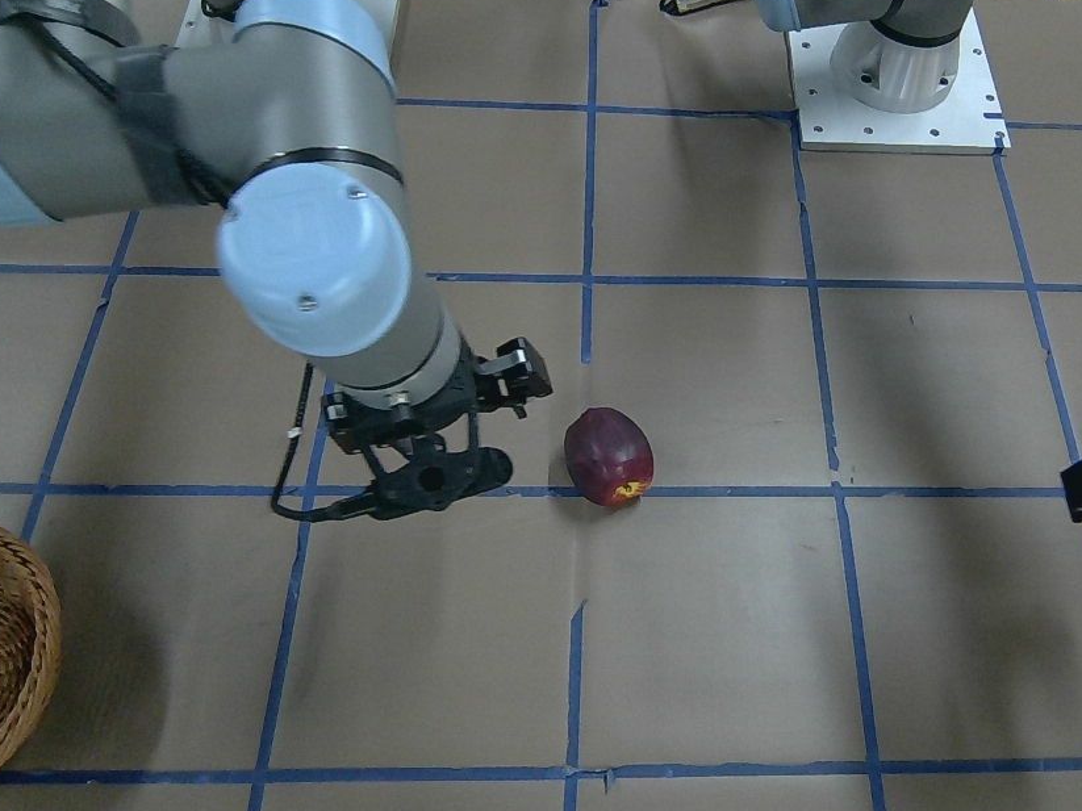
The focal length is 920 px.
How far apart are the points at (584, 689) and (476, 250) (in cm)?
46.9
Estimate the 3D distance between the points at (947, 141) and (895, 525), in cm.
48.8
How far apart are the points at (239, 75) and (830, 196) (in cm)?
72.1
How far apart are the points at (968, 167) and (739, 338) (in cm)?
37.5
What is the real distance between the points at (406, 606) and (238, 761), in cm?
16.9
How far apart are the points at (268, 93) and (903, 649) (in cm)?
65.8
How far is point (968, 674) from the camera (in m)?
0.787
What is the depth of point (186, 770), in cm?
72.0
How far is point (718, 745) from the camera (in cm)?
74.7
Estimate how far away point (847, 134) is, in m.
1.079
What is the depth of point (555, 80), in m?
1.105
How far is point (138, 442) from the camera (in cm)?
86.0
